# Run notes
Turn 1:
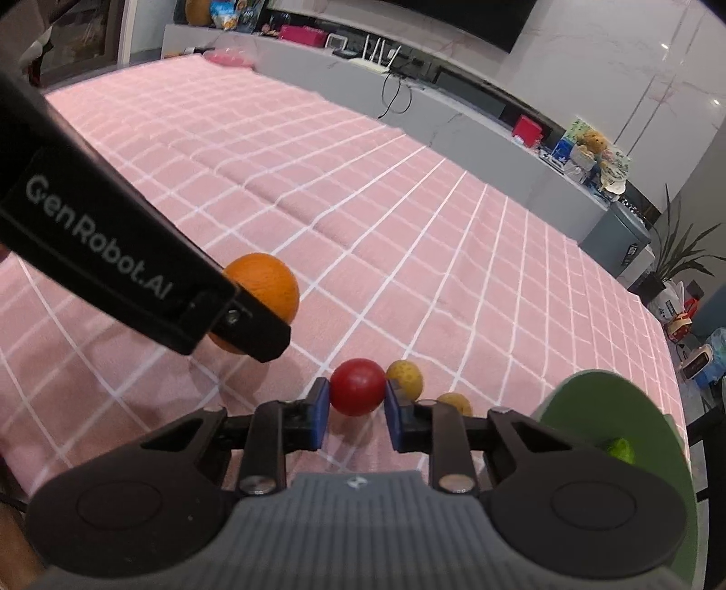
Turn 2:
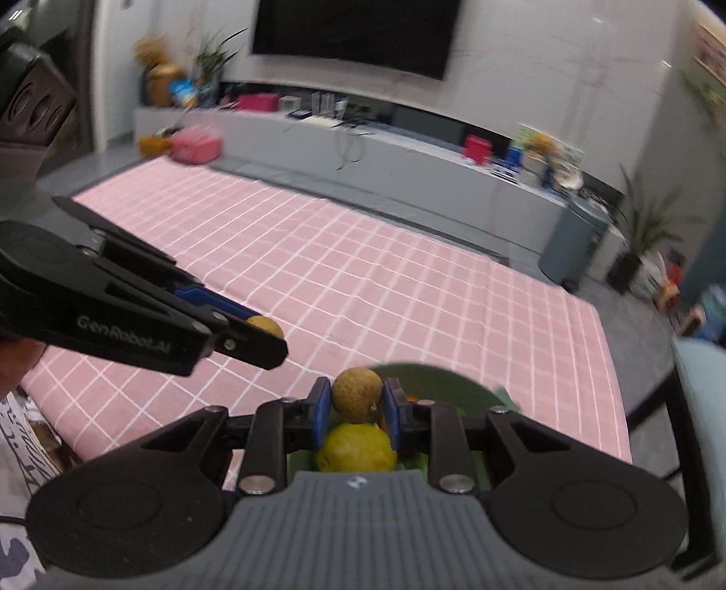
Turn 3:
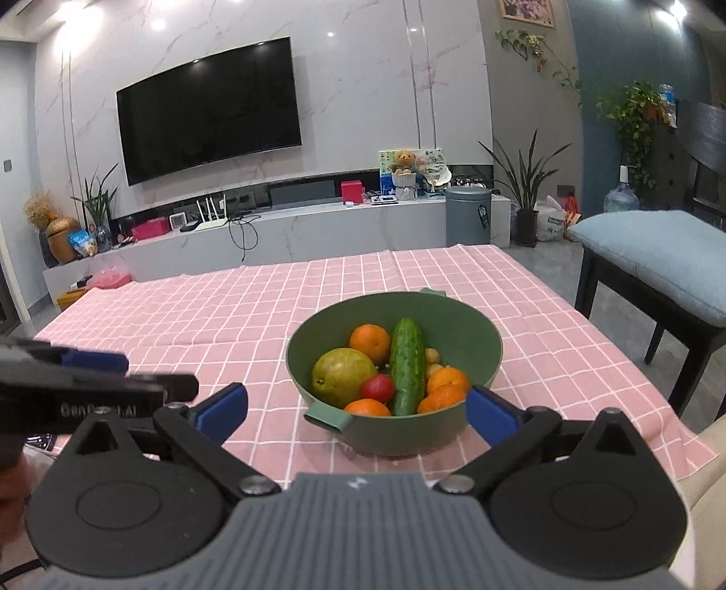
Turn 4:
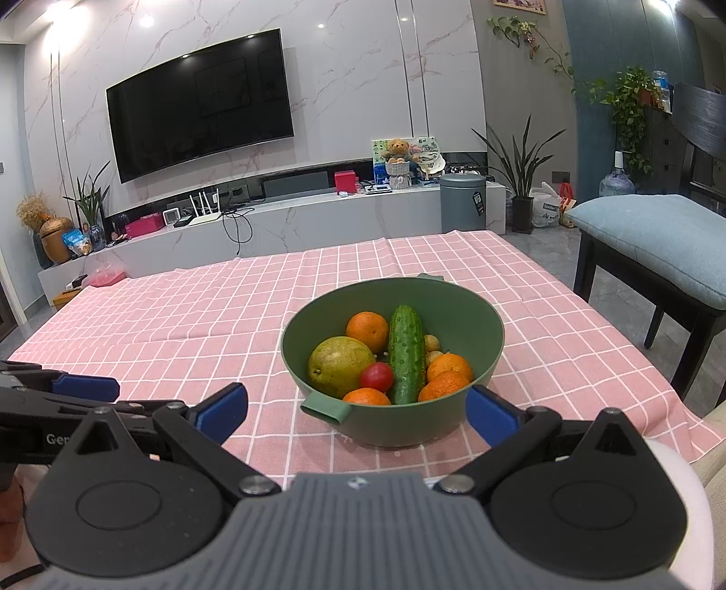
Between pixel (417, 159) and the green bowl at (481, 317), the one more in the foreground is the green bowl at (481, 317).
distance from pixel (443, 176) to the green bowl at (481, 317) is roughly 156.1 cm
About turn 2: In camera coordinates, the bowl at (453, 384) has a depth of 29.4 cm.
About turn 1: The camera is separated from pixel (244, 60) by 153.5 cm.
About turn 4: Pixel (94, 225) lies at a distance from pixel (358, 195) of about 188.0 cm.
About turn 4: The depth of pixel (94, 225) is 181.0 cm.
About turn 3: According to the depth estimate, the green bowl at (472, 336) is 31.6 cm from the camera.
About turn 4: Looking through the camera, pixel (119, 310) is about 52.5 cm away.
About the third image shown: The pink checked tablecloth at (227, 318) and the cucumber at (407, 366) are 30.0 cm apart.
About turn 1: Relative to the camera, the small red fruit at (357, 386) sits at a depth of 14.3 cm.
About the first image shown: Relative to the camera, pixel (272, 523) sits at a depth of 4.3 cm.
